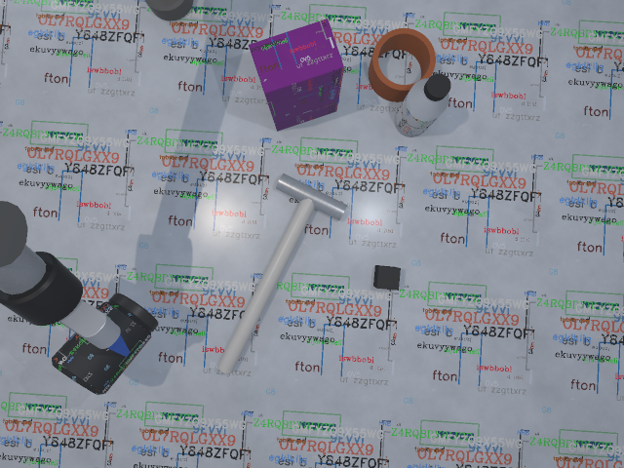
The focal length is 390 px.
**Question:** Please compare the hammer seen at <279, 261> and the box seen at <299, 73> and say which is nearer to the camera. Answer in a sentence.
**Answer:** The box is closer.

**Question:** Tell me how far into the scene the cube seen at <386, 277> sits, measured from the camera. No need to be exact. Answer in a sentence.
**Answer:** The depth is 0.59m.

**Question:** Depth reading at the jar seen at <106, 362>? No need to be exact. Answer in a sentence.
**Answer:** Its depth is about 0.48m.

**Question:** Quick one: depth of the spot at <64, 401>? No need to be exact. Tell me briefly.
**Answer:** About 0.62m from the camera.

